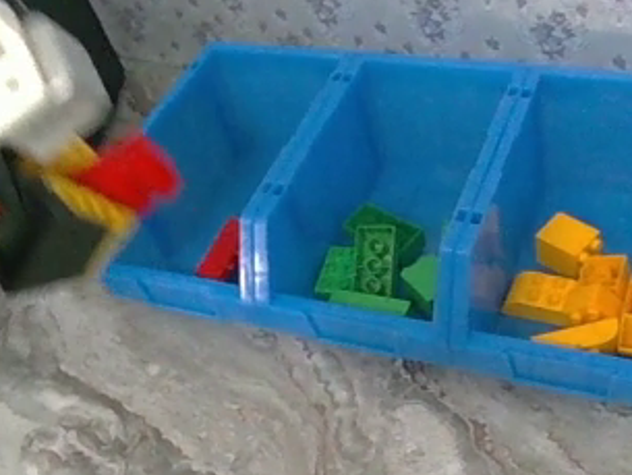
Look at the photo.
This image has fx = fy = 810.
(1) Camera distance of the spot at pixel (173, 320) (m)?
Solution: 0.699
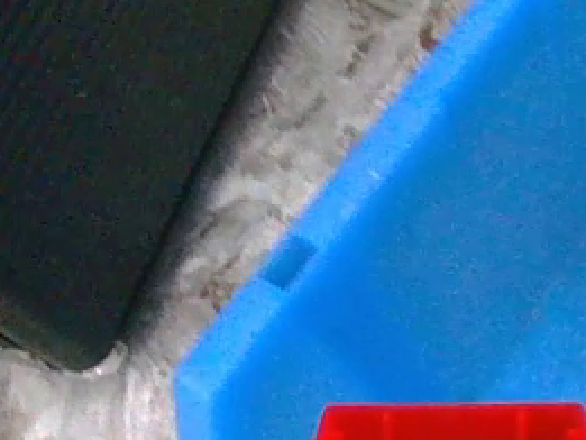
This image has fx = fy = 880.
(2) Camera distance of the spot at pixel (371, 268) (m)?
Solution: 0.189
